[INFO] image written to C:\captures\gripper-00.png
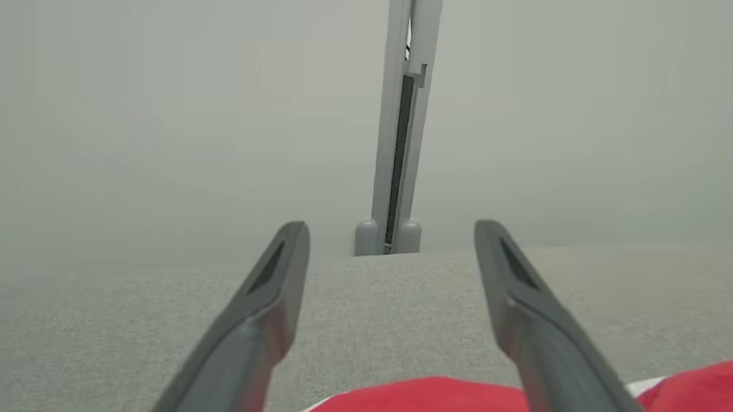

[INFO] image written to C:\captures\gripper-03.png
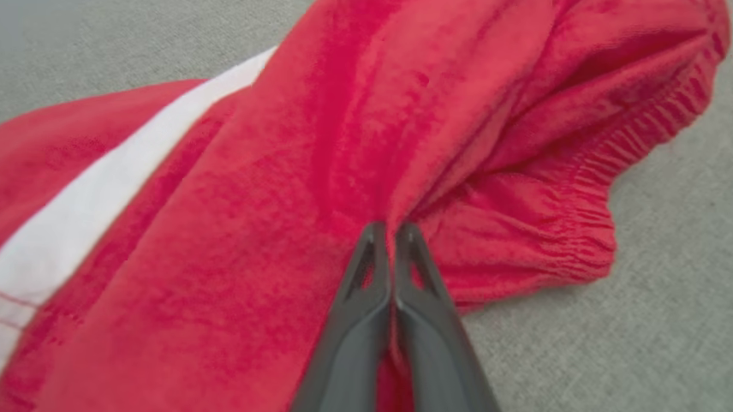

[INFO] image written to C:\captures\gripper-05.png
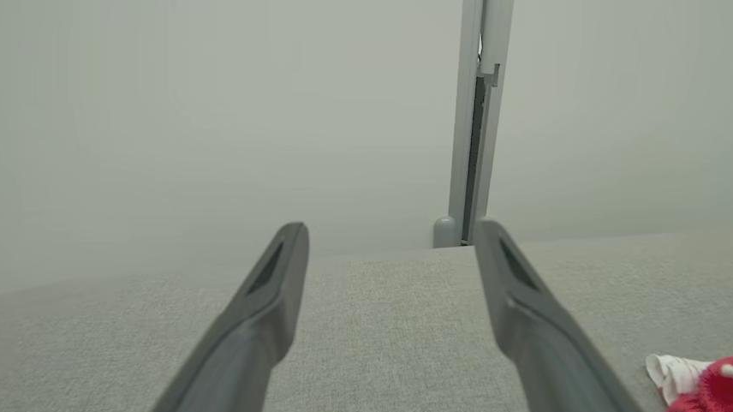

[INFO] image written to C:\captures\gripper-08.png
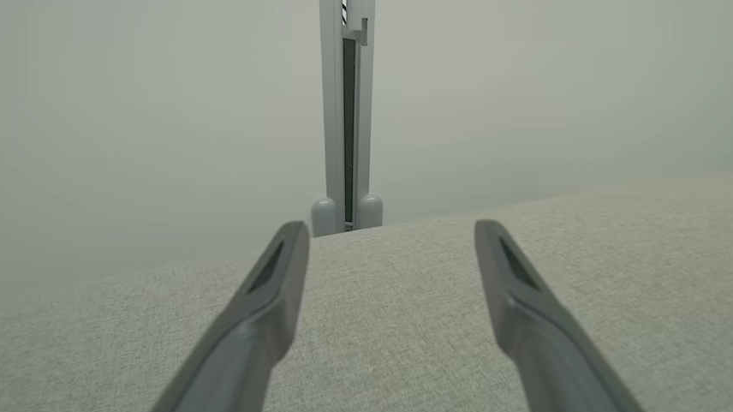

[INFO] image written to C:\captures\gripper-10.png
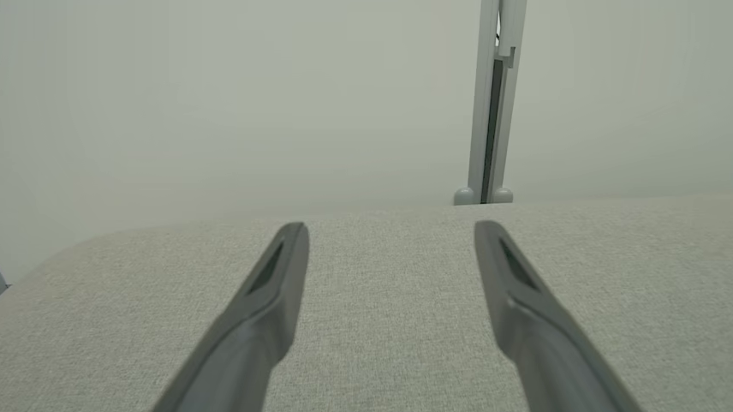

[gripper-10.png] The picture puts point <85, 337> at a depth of 32.9 centimeters.
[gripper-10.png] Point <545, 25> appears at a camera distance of 68.2 centimeters.
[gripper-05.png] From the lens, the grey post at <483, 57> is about 64.0 centimeters away.
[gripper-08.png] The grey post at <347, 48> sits 59.5 centimeters from the camera.
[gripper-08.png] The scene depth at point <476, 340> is 23.0 centimeters.
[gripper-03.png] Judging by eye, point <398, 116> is 10.8 centimeters from the camera.
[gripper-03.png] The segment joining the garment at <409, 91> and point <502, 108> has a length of 2.5 centimeters.
